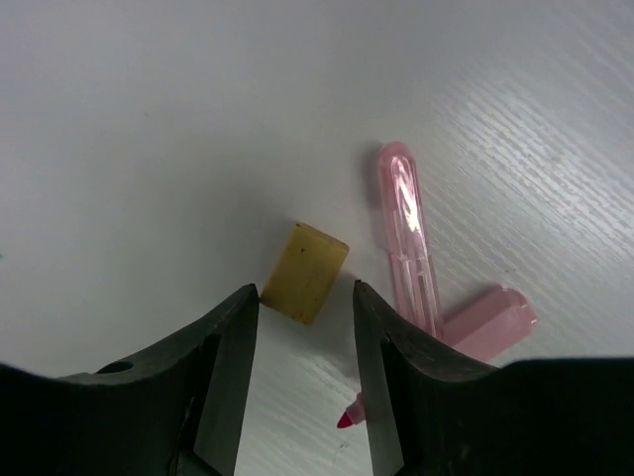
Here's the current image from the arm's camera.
If I'm looking through this camera, how far away is point (68,181)?

Approx. 15.5 centimetres

how far away is point (536,178) from the camera in this shot

Approx. 13.5 centimetres

Estimate depth: point (298,31).

Approx. 13.6 centimetres

Does the camera see point (170,275) at a greater distance than point (432,52)? Yes or no?

Yes

Tell me the distance from the viewpoint to point (466,184).

Approx. 13.8 centimetres

